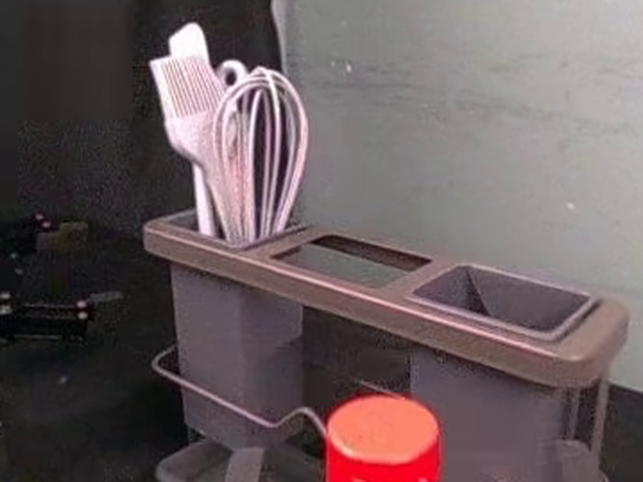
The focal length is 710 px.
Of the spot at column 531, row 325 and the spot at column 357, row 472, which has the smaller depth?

The spot at column 357, row 472.

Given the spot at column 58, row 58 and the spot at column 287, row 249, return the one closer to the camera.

The spot at column 287, row 249.

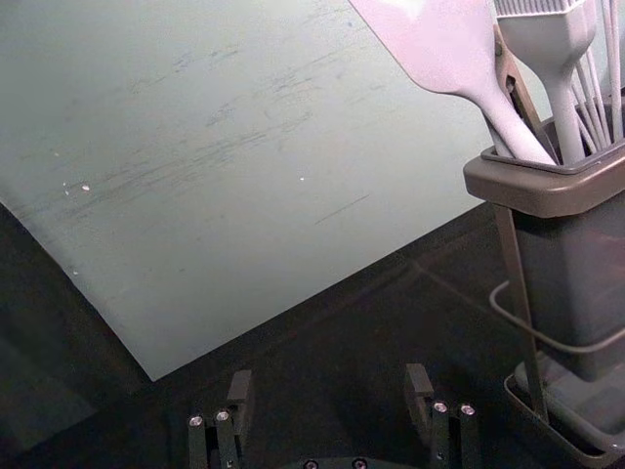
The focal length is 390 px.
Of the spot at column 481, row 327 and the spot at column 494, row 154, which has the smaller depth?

The spot at column 494, row 154.

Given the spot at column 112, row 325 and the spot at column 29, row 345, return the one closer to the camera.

The spot at column 29, row 345.

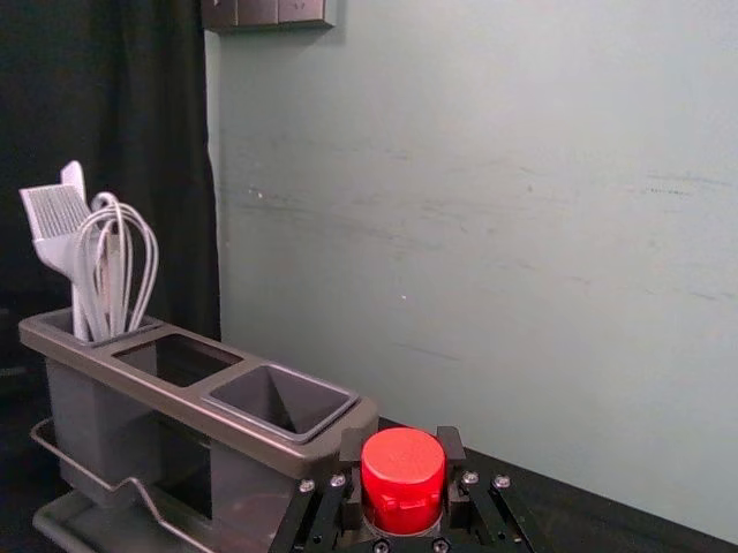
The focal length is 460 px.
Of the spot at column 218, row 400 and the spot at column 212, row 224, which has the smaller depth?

The spot at column 218, row 400.

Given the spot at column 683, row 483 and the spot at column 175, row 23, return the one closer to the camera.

The spot at column 683, row 483.

